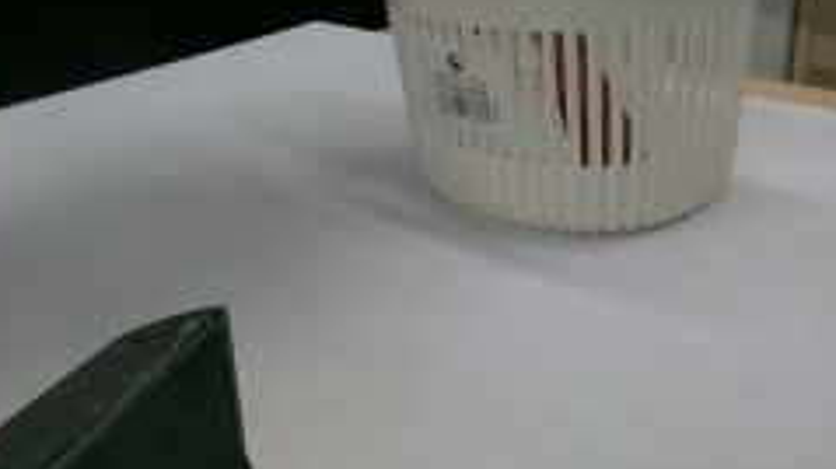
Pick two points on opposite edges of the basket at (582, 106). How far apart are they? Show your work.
Real size ≈ 14.0 cm
Opposite edges: (409, 113), (749, 31)
Size in the image = sqrt((749 - 409)^2 + (113 - 31)^2) = 350 px
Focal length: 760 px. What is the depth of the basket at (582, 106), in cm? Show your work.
Distance from the camera = focal length * real size / size in the image = 760 * 14.0 / 350 = 30.4 cm
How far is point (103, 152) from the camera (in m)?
0.428
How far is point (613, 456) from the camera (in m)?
0.203
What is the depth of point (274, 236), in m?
0.326
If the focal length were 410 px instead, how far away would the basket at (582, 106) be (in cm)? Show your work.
Distance from the camera = focal length * real size / size in the image = 410 * 14.0 / 350 = 16.4 cm
